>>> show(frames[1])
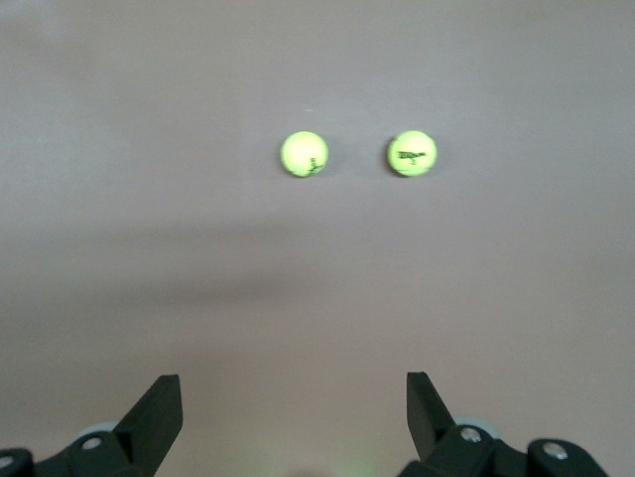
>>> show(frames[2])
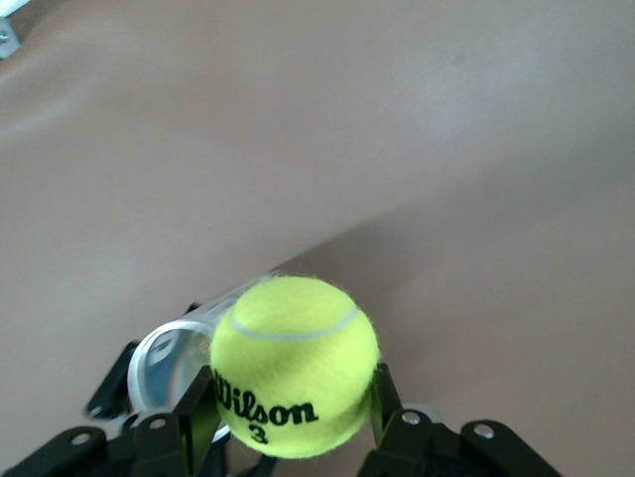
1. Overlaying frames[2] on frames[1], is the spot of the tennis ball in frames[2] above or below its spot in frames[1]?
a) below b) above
a
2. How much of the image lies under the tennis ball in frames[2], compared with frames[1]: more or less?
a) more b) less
b
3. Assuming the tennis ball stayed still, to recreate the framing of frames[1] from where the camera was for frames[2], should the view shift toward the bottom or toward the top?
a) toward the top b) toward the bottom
b
